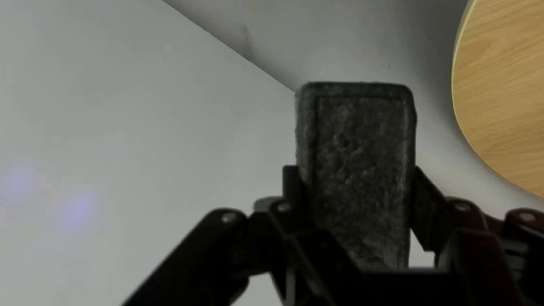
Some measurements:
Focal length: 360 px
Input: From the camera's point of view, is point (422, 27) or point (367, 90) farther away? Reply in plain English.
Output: Looks like point (422, 27).
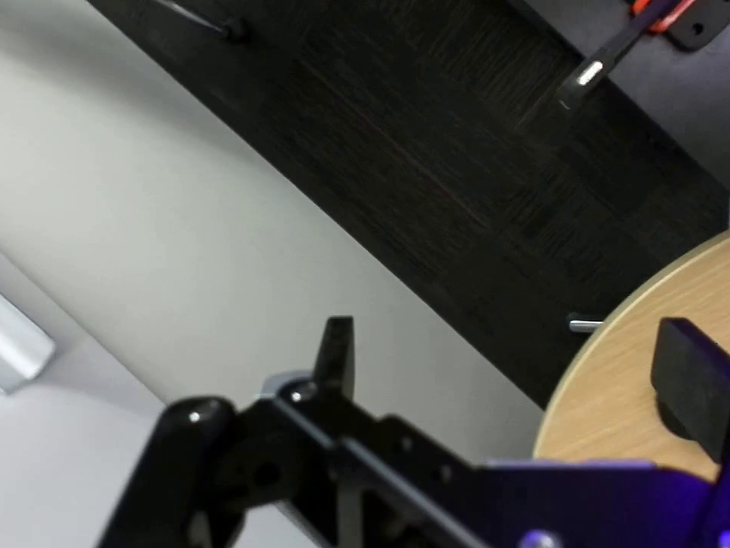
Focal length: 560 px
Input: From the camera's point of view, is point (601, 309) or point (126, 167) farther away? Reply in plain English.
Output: Looks like point (601, 309).
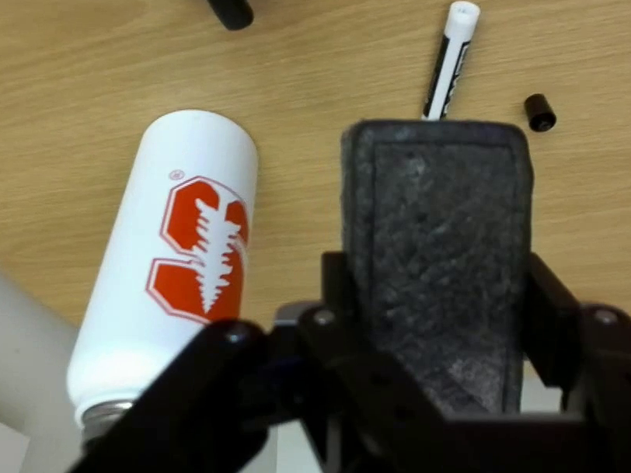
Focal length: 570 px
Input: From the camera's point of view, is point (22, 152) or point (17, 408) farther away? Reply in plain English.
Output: Looks like point (17, 408).
